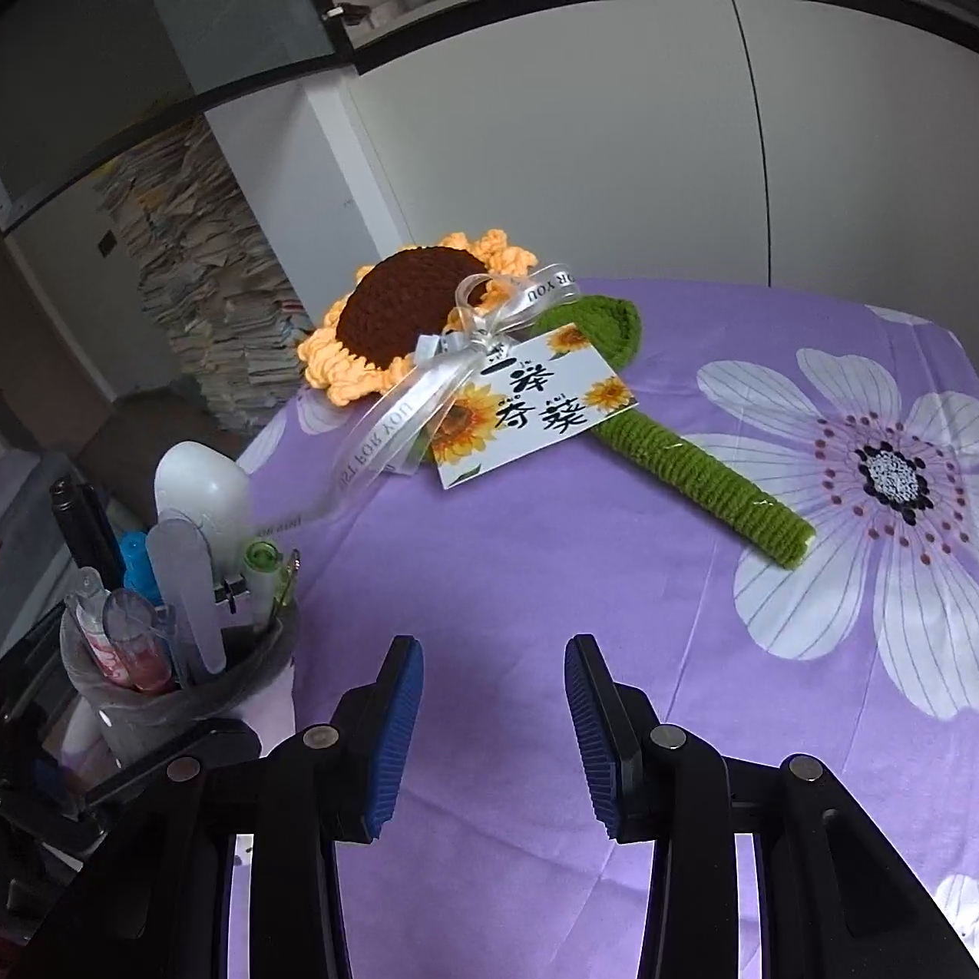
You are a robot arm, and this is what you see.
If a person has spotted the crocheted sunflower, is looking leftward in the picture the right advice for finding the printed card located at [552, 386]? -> no
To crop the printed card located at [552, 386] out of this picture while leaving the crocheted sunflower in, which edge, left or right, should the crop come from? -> right
